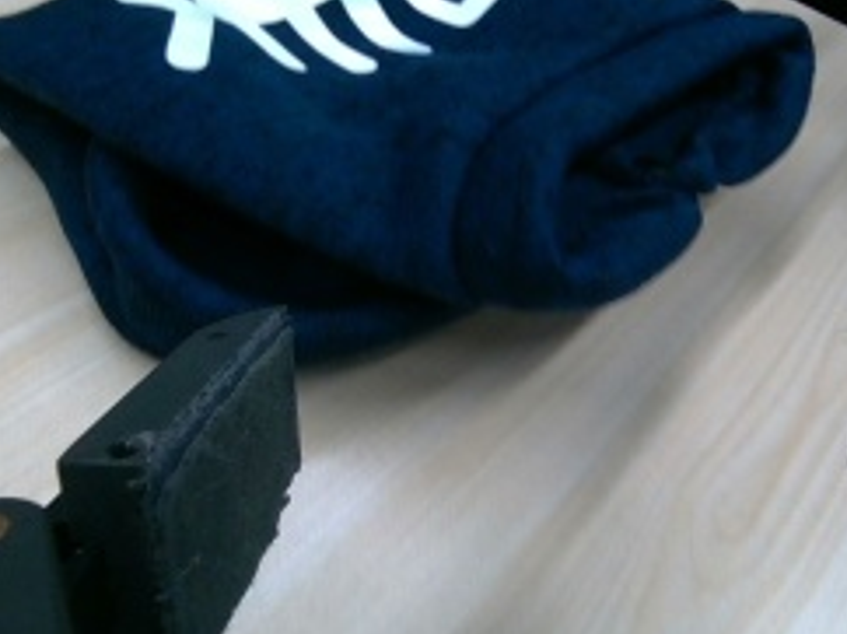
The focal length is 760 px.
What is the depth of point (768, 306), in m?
0.237
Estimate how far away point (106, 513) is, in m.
0.057
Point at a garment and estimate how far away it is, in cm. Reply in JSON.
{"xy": [414, 113], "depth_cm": 18.1}
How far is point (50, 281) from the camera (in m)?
0.190
